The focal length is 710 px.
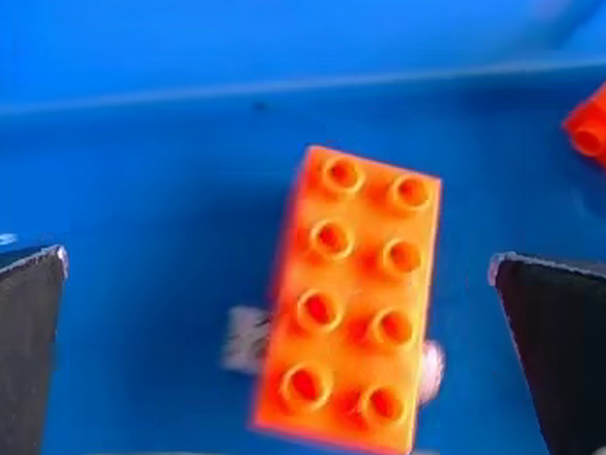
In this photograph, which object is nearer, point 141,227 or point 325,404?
point 325,404

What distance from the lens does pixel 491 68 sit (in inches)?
7.61

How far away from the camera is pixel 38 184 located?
0.515ft

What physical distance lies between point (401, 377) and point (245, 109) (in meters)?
0.077

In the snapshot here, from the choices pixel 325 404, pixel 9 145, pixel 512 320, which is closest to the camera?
pixel 512 320

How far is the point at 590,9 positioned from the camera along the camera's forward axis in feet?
0.581

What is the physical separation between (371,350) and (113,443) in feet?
0.186

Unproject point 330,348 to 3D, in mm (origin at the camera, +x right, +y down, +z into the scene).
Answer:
(5, 23, 137)

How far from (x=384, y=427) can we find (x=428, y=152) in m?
0.079

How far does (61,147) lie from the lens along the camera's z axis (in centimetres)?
16.1

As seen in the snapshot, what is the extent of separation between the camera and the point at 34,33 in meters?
0.137

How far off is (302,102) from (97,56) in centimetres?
5.3

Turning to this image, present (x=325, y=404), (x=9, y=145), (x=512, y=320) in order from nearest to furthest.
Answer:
(x=512, y=320)
(x=325, y=404)
(x=9, y=145)

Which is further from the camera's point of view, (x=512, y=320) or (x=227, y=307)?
(x=227, y=307)

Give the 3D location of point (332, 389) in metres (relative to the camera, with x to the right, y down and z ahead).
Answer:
(0.006, 0.031, 0.134)

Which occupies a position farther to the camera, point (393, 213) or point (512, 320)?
point (393, 213)

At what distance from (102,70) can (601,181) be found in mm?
131

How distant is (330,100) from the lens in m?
0.181

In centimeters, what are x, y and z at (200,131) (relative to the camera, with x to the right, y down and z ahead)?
(-2.5, -2.3, 17.1)

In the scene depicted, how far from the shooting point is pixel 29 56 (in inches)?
5.65

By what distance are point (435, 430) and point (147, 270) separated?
7.5 centimetres

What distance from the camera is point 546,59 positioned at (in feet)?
0.644

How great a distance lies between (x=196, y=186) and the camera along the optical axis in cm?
16.6
